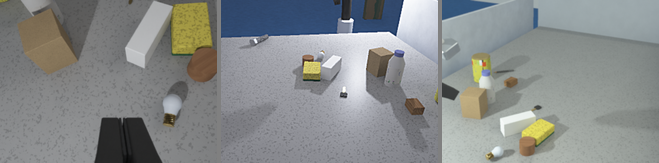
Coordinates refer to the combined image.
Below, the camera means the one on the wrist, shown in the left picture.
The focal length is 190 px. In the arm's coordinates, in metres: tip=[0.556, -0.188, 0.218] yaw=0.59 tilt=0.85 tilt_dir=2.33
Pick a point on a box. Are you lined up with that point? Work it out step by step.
Box: at (46, 42)
Where the gripper would land, going straight down: (134, 149)
Error right in the picture: about -0.121 m
Error up in the picture: about 0.151 m
Picture right, in the arm's axes = (cos(yaw), sin(yaw)) = (cos(0.59), sin(0.59)) = (0.831, 0.556)
Picture up, in the arm's axes = (-sin(yaw), cos(yaw)) = (-0.556, 0.831)
Move = error right * picture right + error up * picture up = -0.121 * (0.831, 0.556) + 0.151 * (-0.556, 0.831) = (-0.185, 0.058) m
New position = tip + move = (0.556, -0.188) + (-0.185, 0.058) = (0.371, -0.130) m
Length of the move = sqrt((-0.185)^2 + 0.058^2) = 0.194 m
Lined up (within 0.02 m)? 0.194 >= 0.02, so no
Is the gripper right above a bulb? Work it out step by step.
Bulb: at (171, 109)
Where the gripper would land, going straight down: (134, 149)
Error right in the picture: about 0.056 m
Error up in the picture: about 0.054 m
Picture right, in the arm's axes = (cos(yaw), sin(yaw)) = (cos(0.59), sin(0.59)) = (0.831, 0.556)
Picture up, in the arm's axes = (-sin(yaw), cos(yaw)) = (-0.556, 0.831)
Move = error right * picture right + error up * picture up = 0.056 * (0.831, 0.556) + 0.054 * (-0.556, 0.831) = (0.017, 0.076) m
New position = tip + move = (0.556, -0.188) + (0.017, 0.076) = (0.573, -0.112) m
Length of the move = sqrt(0.017^2 + 0.076^2) = 0.078 m
Lined up (within 0.02 m)? 0.078 >= 0.02, so no
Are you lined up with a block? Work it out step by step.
Block: at (148, 34)
Where the gripper would land, going straight down: (134, 149)
Error right in the picture: about 0.033 m
Error up in the picture: about 0.170 m
Picture right, in the arm's axes = (cos(yaw), sin(yaw)) = (cos(0.59), sin(0.59)) = (0.831, 0.556)
Picture up, in the arm's axes = (-sin(yaw), cos(yaw)) = (-0.556, 0.831)
Move = error right * picture right + error up * picture up = 0.033 * (0.831, 0.556) + 0.170 * (-0.556, 0.831) = (-0.067, 0.160) m
New position = tip + move = (0.556, -0.188) + (-0.067, 0.160) = (0.489, -0.028) m
Length of the move = sqrt((-0.067)^2 + 0.160^2) = 0.173 m
Lined up (within 0.02 m)? 0.173 >= 0.02, so no
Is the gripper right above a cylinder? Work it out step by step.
Cylinder: at (204, 64)
Where the gripper would land, going straight down: (134, 149)
Error right in the picture: about 0.109 m
Error up in the picture: about 0.116 m
Picture right, in the arm's axes = (cos(yaw), sin(yaw)) = (cos(0.59), sin(0.59)) = (0.831, 0.556)
Picture up, in the arm's axes = (-sin(yaw), cos(yaw)) = (-0.556, 0.831)
Move = error right * picture right + error up * picture up = 0.109 * (0.831, 0.556) + 0.116 * (-0.556, 0.831) = (0.026, 0.157) m
New position = tip + move = (0.556, -0.188) + (0.026, 0.157) = (0.582, -0.031) m
Length of the move = sqrt(0.026^2 + 0.157^2) = 0.159 m
Lined up (within 0.02 m)? 0.159 >= 0.02, so no
